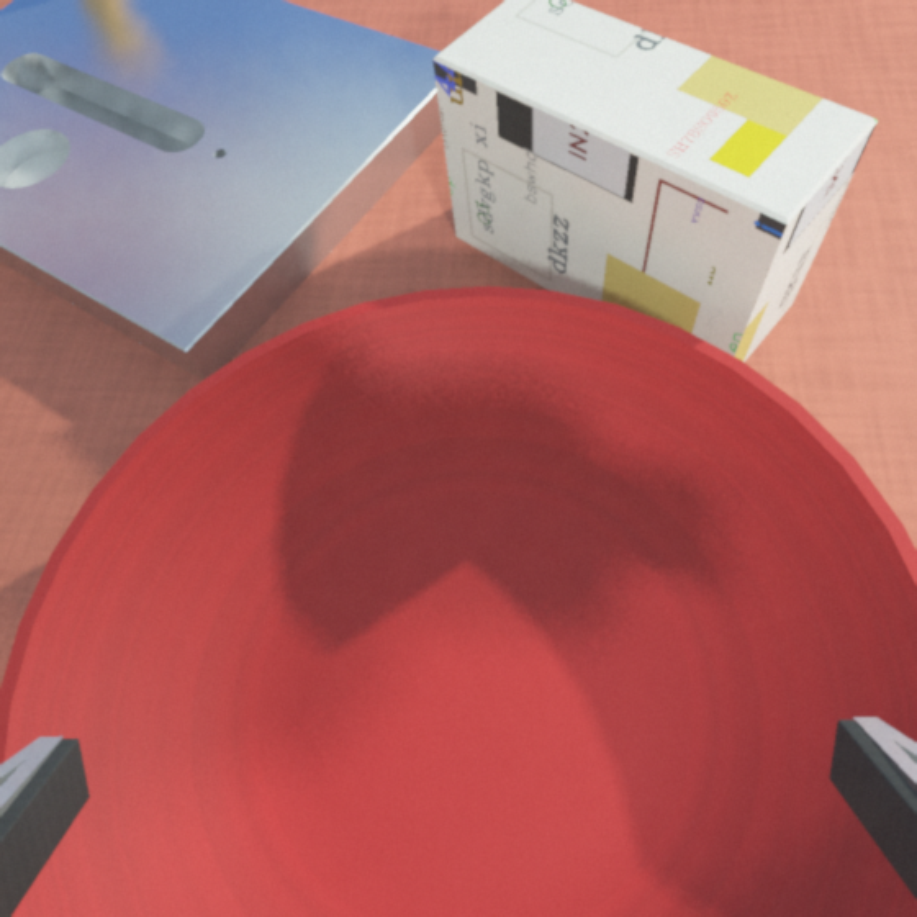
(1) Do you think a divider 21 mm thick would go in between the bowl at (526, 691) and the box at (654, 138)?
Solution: no
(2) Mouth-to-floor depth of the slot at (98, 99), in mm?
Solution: 14
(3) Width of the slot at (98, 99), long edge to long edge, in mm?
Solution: 17
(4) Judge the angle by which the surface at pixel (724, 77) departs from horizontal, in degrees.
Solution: 0
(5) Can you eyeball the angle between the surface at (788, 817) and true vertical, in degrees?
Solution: 55
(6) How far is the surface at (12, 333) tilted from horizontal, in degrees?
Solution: 0
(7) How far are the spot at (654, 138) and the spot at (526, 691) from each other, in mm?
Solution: 120
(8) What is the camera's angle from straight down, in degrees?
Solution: 29
